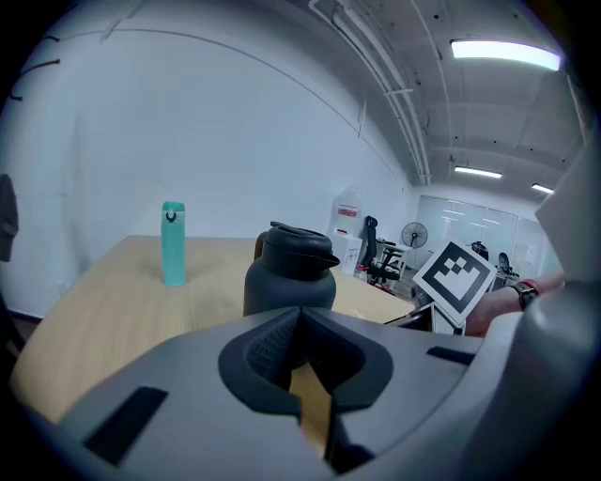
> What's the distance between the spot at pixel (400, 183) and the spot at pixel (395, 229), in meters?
About 1.158 meters apart.
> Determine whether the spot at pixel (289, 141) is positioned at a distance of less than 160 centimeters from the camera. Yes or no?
Yes
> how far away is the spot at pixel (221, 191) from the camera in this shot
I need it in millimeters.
838 millimeters or so.
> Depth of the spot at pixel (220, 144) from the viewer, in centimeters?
The depth is 75.1 centimeters.
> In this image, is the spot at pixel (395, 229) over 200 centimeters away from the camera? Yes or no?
Yes
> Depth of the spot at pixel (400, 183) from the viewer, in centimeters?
That's 295.2 centimeters.
